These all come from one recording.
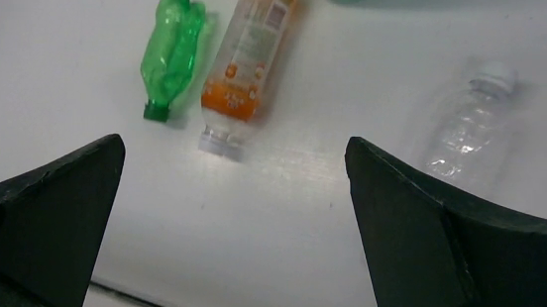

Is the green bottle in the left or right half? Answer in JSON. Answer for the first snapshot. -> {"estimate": "left"}
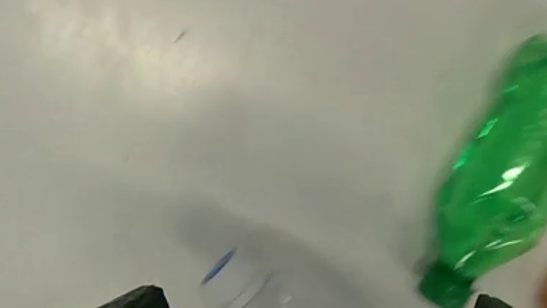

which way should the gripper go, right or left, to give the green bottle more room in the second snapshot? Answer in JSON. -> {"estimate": "left"}
